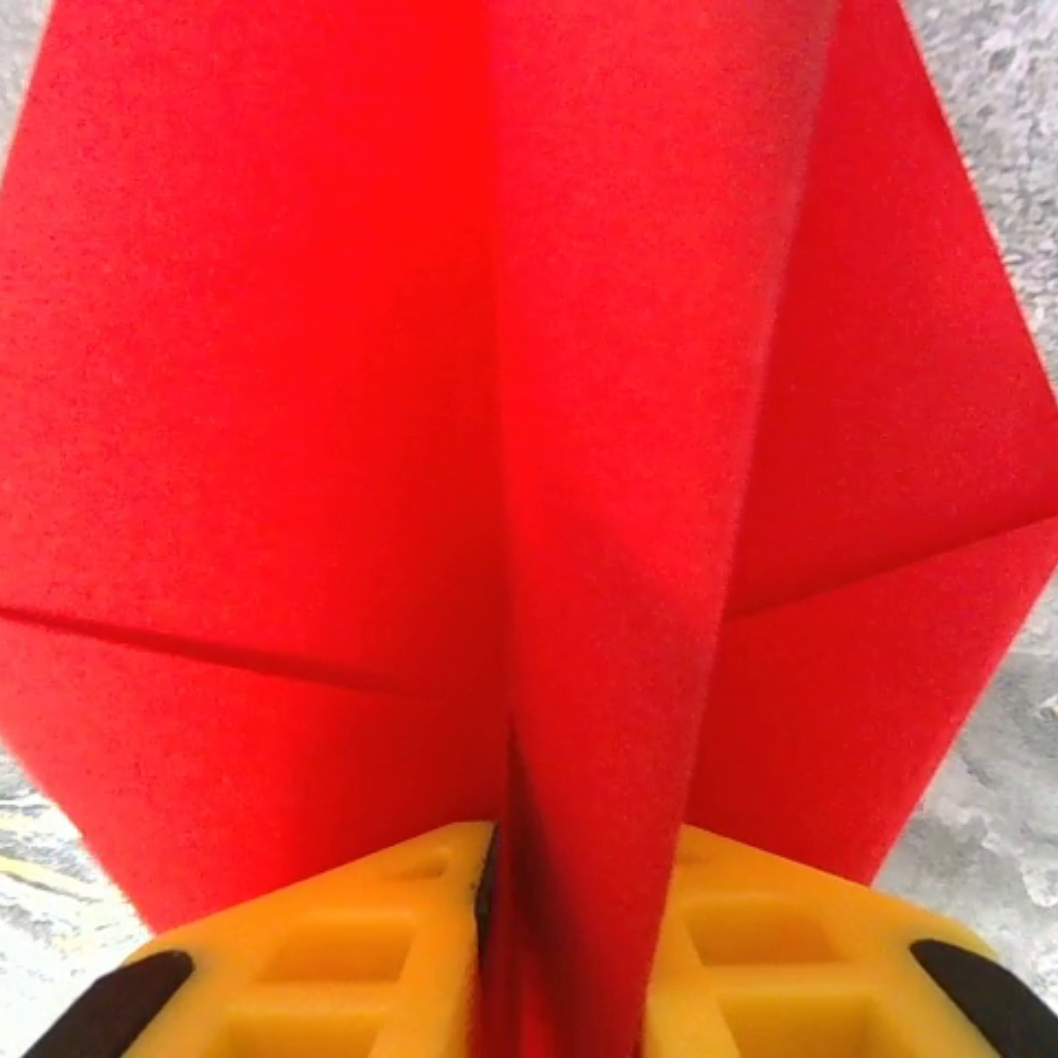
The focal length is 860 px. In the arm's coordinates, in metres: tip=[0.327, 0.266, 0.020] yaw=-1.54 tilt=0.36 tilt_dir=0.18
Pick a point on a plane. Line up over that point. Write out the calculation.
Plane: pixel (492, 441)
Going straight down, the gripper lands at: (548, 855)
Error right in the picture ≈ -0.006 m
Error up in the picture ≈ 0.045 m
Picture right, in the arm's axes = (cos(yaw), sin(yaw)) = (cos(-1.54), sin(-1.54)) = (0.031, -1.000)
Picture up, in the arm's axes = (-sin(yaw), cos(yaw)) = (1.000, 0.031)
Move = error right × picture right + error up × picture up = -0.006 × (0.031, -1.000) + 0.045 × (1.000, 0.031) = (0.045, 0.007) m
Target = tip + move = (0.327, 0.266) + (0.045, 0.007) = (0.372, 0.273) m
Length of the move = √(0.045² + 0.007²) = 0.046 m
Lined up to begin with (within 0.02 m)? 0.046 ≥ 0.02, so no
